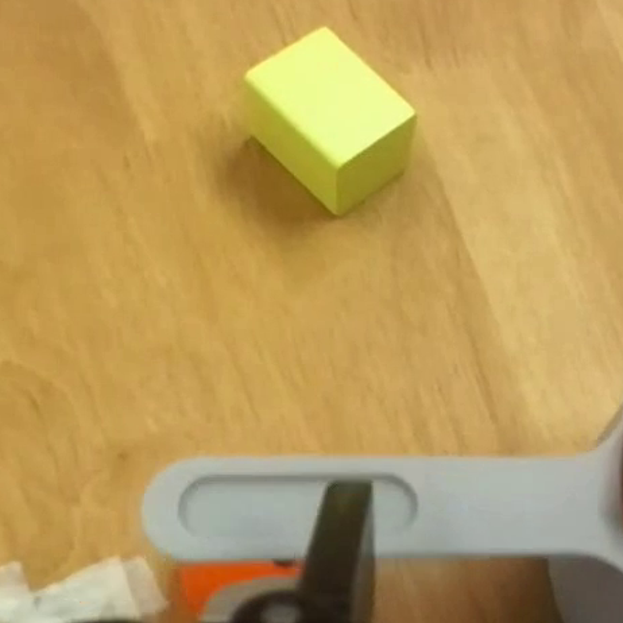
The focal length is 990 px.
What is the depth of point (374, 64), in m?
0.289
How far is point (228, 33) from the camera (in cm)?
28.0
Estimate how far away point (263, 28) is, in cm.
28.3
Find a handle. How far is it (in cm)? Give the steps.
Position in the image: (461, 506)
Edges: (143, 507), (619, 506)
Size in the image = sqrt((619 - 143)**2 + (507 - 506)**2) = 476 px
Physical size ~ 8.5 cm
Distance = focal length * physical size / size in the image = 990 * 8.5 / 476 = 17.7 cm
